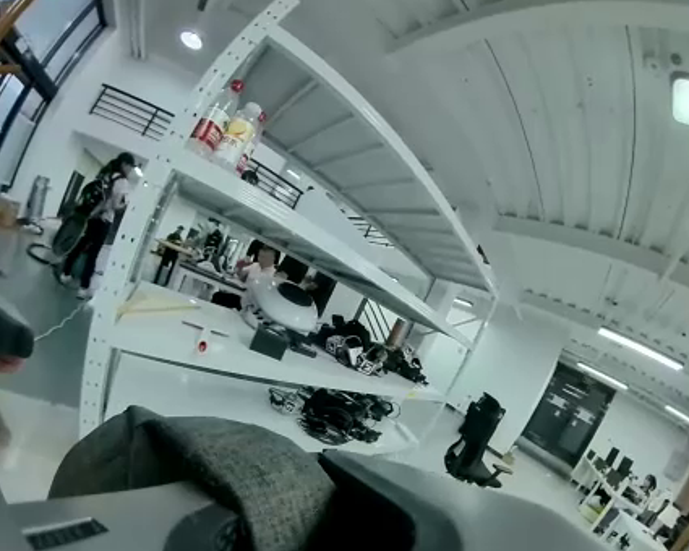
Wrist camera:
Taking depth into account, the surface at [454, 222] and the surface at [331, 378] are 3 feet apart.
Taking depth into account, the surface at [396, 381] and the surface at [391, 135] are 4 feet apart.
Taking depth into account, the surface at [428, 154] and the surface at [433, 234] are 4 feet apart.
From the lens, the surface at [428, 154] is about 7 feet away.
Between the surface at [391, 135] and the surface at [454, 222], the one lying at greater depth is the surface at [454, 222].
When the surface at [433, 234] and the surface at [331, 378] are compared by distance to the camera, the closer is the surface at [331, 378].
The surface at [396, 381] lies at roughly 4 feet from the camera.
As far as I can tell, the surface at [488, 217] is 8 feet from the camera.
